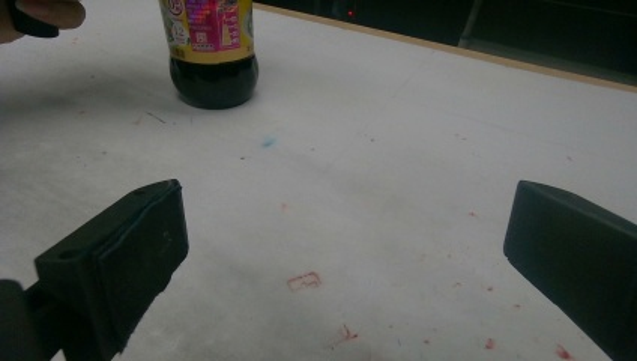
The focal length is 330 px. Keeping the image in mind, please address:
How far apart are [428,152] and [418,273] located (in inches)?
4.02

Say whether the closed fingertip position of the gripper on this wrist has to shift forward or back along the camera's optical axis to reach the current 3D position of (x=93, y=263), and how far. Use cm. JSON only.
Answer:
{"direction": "back", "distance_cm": 5.8}

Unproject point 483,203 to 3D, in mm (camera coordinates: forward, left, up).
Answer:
(191, -97, -14)

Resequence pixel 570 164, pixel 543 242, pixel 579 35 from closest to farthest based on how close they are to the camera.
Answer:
pixel 543 242 → pixel 570 164 → pixel 579 35

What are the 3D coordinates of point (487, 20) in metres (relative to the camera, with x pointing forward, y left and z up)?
(1.405, -0.735, 0.693)

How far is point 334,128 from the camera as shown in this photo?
239 mm

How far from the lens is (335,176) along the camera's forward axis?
19.8 cm

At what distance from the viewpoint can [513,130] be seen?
261mm

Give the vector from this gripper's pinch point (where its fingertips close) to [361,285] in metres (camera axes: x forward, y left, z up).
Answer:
(0.032, -0.010, -0.040)

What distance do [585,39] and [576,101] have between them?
1.363 meters

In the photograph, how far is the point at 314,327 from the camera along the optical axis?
129 mm

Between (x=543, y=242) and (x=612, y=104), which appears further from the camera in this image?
(x=612, y=104)

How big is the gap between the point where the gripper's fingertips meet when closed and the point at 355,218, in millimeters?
64

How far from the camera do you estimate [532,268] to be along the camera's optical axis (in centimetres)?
8.1

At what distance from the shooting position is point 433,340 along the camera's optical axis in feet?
0.420

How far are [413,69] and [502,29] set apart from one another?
4.519 feet

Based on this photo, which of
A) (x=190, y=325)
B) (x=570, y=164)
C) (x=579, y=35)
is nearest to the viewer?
(x=190, y=325)

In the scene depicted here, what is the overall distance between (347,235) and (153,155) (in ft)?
0.425

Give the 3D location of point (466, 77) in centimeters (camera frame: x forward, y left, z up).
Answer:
(33.6, -15.4, 10.6)

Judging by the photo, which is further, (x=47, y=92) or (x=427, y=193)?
(x=47, y=92)

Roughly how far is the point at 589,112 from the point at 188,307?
1.199ft

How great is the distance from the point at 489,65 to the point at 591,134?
0.142m

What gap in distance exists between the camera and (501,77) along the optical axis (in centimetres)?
34.5

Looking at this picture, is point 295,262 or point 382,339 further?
point 295,262

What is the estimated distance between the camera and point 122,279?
6.1cm

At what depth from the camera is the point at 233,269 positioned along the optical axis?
14.5cm

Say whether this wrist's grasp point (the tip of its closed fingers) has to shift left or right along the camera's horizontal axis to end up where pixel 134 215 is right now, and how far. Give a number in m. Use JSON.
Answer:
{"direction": "left", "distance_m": 0.046}
